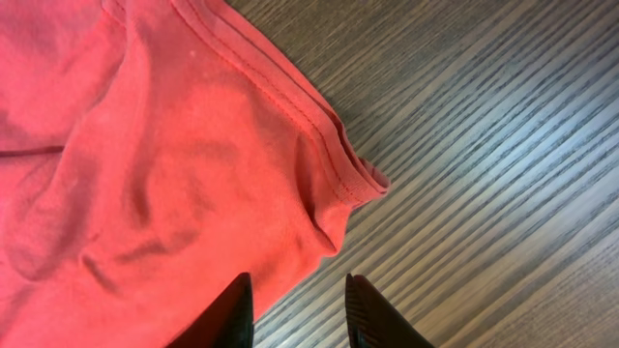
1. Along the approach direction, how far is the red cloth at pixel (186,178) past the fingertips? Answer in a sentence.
Along the tool axis, the red cloth at pixel (186,178) sits beyond the tool tip by 7.5 cm.
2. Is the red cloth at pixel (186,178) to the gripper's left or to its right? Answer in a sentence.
To reach the red cloth at pixel (186,178), the hand has to go left.
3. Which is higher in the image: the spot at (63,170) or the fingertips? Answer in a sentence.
In the image, the spot at (63,170) appears higher than the fingertips.
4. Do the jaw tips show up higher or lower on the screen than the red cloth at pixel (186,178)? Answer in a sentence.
In the image, the jaw tips appear lower than the red cloth at pixel (186,178).
